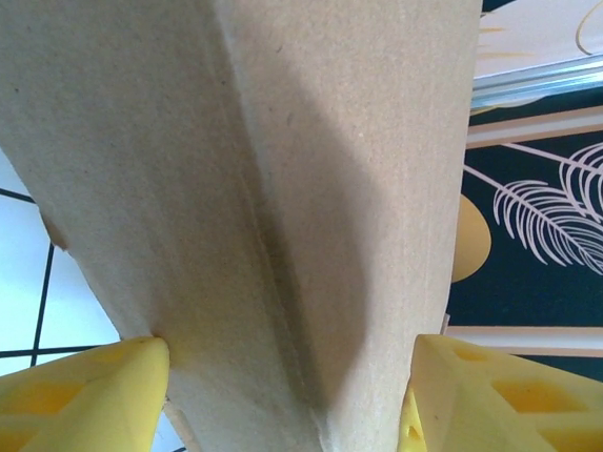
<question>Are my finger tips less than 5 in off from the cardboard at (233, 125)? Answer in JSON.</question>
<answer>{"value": true}</answer>
